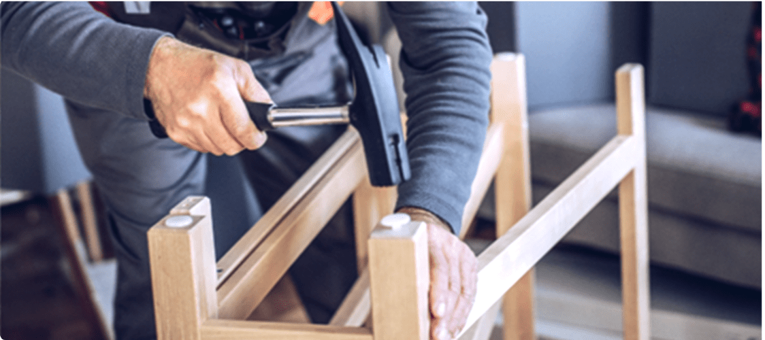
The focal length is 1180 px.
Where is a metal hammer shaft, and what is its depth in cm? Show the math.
Pixel: (280, 117)
Opposite edges: (150, 123), (347, 112)
Apparent size = sqrt((347 - 150)^2 + (123 - 112)^2) = 197 px
Physical size: about 18.0 cm
Distance = focal length * physical size / apparent size = 1180 * 18.0 / 197 = 107.8 cm
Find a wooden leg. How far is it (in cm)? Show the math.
Pixel: (369, 215)
Opposite edges: (358, 271), (365, 165)
Apparent size = sqrt((365 - 358)^2 + (271 - 165)^2) = 106 px
Physical size: about 14.0 cm
Distance = focal length * physical size / apparent size = 1180 * 14.0 / 106 = 155.8 cm
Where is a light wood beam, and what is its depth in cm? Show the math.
Pixel: (548, 222)
Opposite edges: (466, 326), (634, 139)
Apparent size = sqrt((634 - 466)^2 + (326 - 139)^2) = 251 px
Physical size: about 25.5 cm
Distance = focal length * physical size / apparent size = 1180 * 25.5 / 251 = 119.9 cm
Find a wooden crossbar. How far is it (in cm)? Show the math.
Pixel: (290, 229)
Opposite edges: (220, 316), (359, 142)
Apparent size = sqrt((359 - 220)^2 + (316 - 142)^2) = 223 px
Physical size: about 22.3 cm
Distance = focal length * physical size / apparent size = 1180 * 22.3 / 223 = 118.0 cm
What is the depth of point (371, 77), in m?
1.071
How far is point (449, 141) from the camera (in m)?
1.193
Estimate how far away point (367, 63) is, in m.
1.070
